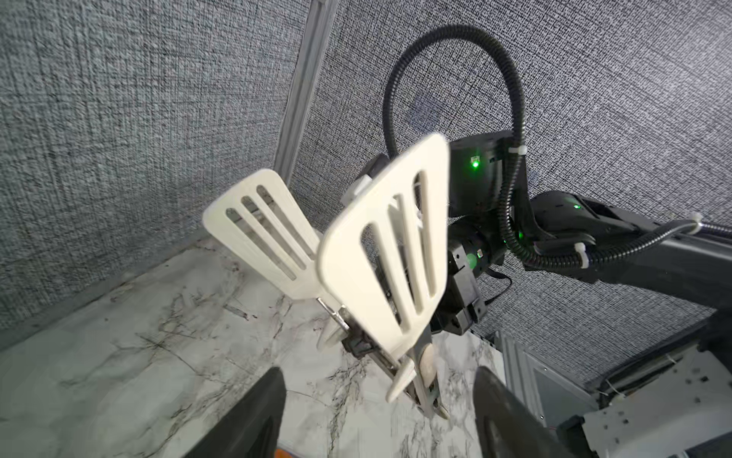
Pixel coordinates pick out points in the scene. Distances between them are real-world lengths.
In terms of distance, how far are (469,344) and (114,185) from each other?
0.716m

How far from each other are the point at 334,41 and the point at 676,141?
663 mm

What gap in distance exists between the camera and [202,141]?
0.443m

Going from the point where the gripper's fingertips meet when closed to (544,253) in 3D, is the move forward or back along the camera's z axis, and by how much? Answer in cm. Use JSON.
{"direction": "forward", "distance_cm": 13.5}

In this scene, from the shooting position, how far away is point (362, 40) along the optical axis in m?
0.524

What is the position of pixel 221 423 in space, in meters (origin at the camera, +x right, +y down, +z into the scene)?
(-0.041, 0.046, 0.066)

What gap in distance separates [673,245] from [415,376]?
249 mm

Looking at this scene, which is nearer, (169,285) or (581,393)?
(169,285)

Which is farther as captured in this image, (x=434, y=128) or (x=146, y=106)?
(x=434, y=128)

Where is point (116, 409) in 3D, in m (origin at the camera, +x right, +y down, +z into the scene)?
(-0.298, 0.186, 0.290)

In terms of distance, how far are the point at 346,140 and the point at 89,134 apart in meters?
0.427

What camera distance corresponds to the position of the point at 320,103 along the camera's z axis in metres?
0.601

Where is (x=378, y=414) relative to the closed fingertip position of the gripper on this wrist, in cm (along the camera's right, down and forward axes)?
(0.2, 22.1, 31.9)

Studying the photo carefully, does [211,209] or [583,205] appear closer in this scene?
[211,209]

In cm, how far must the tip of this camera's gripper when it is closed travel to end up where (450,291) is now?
12.5

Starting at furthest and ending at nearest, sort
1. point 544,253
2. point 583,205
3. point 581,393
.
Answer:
point 581,393 > point 583,205 > point 544,253

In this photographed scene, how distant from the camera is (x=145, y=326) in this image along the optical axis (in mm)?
357

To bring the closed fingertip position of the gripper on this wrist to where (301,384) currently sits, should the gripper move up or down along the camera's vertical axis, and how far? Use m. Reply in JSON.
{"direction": "down", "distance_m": 0.165}

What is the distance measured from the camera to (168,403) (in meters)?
0.313

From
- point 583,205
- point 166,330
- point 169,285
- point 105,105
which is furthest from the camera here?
point 169,285

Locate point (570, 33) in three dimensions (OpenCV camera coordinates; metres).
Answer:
(0.327, -0.319, 0.431)

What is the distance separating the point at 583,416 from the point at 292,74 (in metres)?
0.798

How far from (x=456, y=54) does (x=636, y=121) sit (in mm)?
338

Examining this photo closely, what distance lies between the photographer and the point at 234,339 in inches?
15.58

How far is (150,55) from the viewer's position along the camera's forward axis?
31.4cm

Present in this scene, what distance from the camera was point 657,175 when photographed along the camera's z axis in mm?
472

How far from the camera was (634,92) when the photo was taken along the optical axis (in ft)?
1.435
